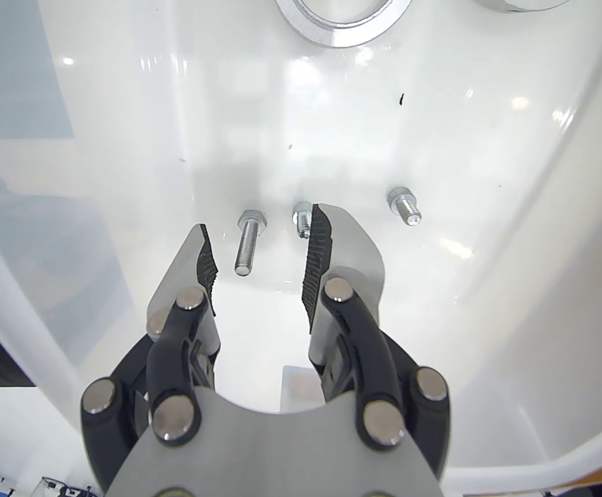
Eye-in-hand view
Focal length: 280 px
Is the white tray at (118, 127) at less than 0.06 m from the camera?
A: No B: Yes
A

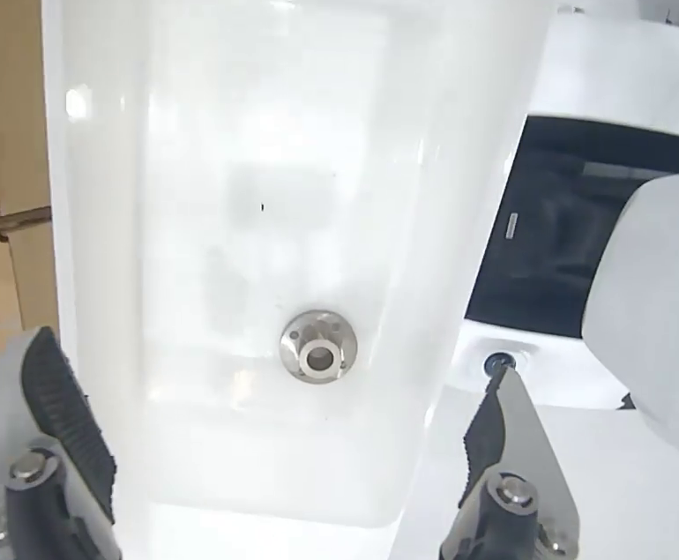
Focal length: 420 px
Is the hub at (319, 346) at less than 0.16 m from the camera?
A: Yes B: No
B

